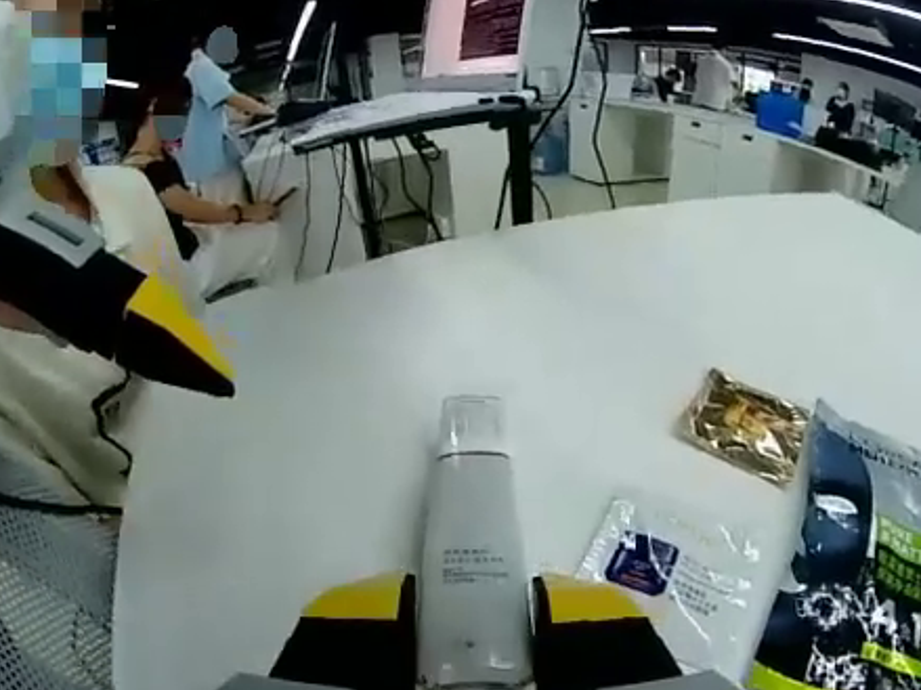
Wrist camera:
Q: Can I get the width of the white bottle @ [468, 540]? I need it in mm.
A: 28
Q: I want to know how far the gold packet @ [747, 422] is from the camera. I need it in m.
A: 0.193
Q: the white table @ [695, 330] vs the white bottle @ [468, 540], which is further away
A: white table
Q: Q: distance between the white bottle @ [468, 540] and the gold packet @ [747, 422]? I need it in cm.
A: 15.9
